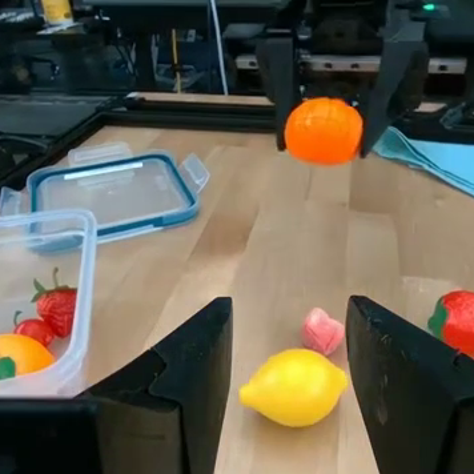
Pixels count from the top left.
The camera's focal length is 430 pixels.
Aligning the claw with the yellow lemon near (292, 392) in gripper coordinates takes 0.01 m right and 0.10 m down.
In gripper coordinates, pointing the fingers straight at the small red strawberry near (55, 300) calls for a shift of 0.15 m left and 0.09 m down.
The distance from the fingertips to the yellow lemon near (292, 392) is 0.14 m.
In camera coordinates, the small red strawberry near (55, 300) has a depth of 0.31 m.
